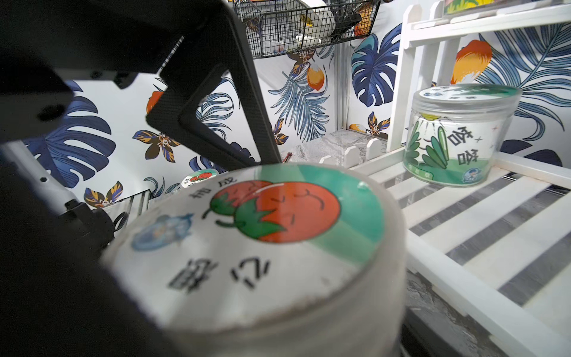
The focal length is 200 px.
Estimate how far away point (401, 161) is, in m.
0.274
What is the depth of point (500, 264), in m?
0.143
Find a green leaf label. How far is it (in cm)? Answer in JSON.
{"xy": [454, 136], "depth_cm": 20.0}
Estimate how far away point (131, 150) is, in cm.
53.7
